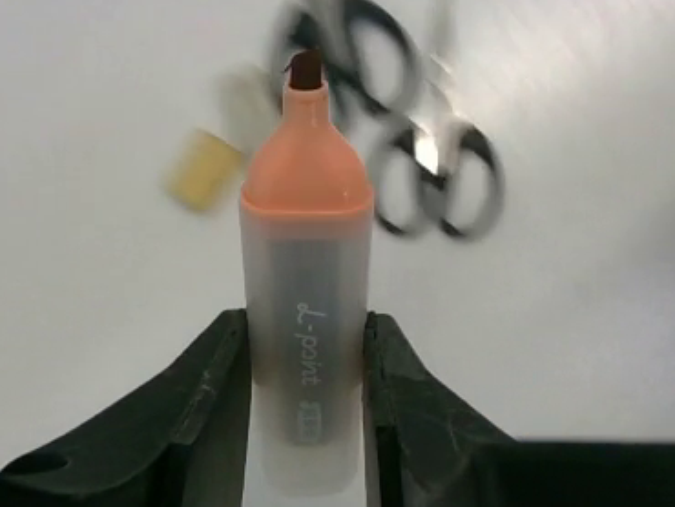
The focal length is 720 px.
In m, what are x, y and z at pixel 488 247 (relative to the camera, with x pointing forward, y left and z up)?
(0.323, -0.068, 0.003)

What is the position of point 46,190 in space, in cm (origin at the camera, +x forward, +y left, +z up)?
(34.2, 14.0, 3.0)

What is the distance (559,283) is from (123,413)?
262 millimetres

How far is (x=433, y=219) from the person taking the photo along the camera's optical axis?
32.4 centimetres

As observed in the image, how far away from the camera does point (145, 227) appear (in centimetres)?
33.8

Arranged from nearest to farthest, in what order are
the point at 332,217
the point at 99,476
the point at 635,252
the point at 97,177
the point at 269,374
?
the point at 99,476, the point at 332,217, the point at 269,374, the point at 635,252, the point at 97,177

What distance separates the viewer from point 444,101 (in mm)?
321

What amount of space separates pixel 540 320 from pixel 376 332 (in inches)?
8.33

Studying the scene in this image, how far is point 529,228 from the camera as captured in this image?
321 mm

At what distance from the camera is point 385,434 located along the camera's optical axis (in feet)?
0.278

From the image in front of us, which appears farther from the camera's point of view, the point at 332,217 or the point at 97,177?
the point at 97,177

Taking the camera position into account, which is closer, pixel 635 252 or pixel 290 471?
pixel 290 471

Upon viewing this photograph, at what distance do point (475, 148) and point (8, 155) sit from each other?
22.3 centimetres

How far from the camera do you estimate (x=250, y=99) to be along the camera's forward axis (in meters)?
0.321

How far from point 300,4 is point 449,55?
2.83 inches

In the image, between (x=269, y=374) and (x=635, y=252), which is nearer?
(x=269, y=374)

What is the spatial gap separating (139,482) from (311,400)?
0.258 feet

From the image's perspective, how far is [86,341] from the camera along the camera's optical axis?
13.53 inches

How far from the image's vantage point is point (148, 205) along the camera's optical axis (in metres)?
0.337

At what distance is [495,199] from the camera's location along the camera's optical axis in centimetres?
32.1

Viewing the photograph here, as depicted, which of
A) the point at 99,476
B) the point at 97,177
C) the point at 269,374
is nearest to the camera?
the point at 99,476

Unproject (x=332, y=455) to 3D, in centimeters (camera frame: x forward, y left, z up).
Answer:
(15.0, 0.1, -4.2)

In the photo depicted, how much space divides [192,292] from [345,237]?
0.227m
